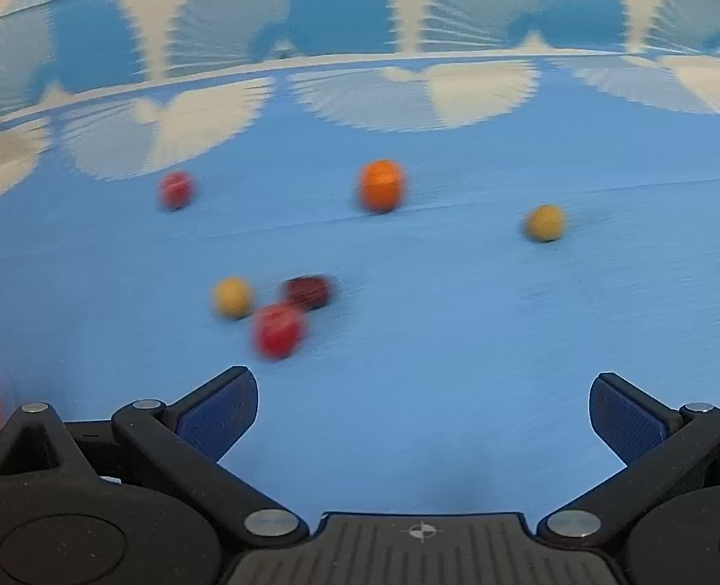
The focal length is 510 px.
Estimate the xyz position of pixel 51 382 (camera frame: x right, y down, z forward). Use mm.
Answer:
(-213, 64, 303)

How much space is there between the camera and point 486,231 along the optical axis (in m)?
0.346

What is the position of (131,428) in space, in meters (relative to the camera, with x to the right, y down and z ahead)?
(-0.042, 0.025, 0.084)

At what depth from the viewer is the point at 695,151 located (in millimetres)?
380

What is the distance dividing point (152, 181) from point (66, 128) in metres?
0.213

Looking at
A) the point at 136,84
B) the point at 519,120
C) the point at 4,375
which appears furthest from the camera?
the point at 136,84

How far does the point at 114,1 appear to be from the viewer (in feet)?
1.560

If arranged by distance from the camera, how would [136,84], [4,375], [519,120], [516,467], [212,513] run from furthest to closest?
[136,84], [519,120], [4,375], [516,467], [212,513]

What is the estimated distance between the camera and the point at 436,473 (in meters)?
0.235

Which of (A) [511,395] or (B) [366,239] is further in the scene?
(B) [366,239]

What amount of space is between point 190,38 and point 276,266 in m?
0.343

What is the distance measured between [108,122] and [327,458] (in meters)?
0.490

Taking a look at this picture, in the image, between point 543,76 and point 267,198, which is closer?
point 267,198

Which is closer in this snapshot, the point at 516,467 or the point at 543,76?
the point at 516,467

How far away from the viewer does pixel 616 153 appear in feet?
1.283

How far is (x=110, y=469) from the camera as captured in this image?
88 millimetres

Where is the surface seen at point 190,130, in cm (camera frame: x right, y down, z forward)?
(-18.3, -16.6, 50.5)

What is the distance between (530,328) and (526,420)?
61mm

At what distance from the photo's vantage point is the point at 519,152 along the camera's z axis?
0.405 metres

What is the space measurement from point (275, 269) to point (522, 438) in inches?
7.72

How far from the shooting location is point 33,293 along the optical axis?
1.212 ft

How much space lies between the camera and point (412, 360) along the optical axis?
11.16 inches

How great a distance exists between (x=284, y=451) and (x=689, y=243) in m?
0.300
